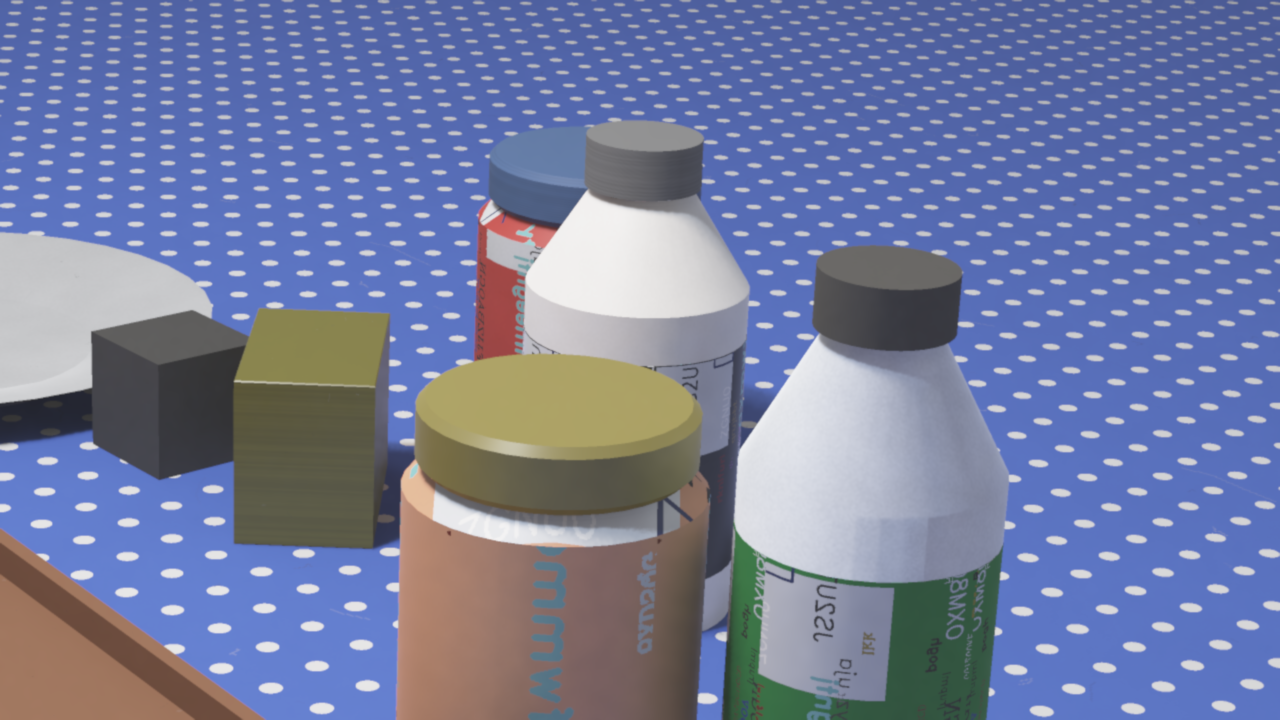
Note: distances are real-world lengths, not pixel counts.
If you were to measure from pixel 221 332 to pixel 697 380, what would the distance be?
188 millimetres

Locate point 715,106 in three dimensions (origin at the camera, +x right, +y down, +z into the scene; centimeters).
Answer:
(3.3, -11.2, 129.0)

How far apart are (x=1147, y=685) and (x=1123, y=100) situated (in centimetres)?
62.9

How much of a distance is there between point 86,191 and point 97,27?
0.904 ft

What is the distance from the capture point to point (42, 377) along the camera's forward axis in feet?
2.991

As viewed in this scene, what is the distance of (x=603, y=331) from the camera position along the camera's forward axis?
2.394 ft

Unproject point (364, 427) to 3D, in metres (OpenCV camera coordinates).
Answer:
(-0.075, 0.018, 0.794)

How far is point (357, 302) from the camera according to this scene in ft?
3.310

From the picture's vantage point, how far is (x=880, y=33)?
144.3 cm

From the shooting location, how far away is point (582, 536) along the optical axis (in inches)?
23.36

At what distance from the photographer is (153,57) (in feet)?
4.349

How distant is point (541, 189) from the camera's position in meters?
0.819

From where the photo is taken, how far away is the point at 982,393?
951 millimetres

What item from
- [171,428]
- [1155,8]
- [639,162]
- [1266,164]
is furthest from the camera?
[1155,8]

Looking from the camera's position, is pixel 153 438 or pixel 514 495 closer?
pixel 514 495

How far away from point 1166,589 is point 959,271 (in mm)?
241

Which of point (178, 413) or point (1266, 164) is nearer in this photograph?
point (178, 413)
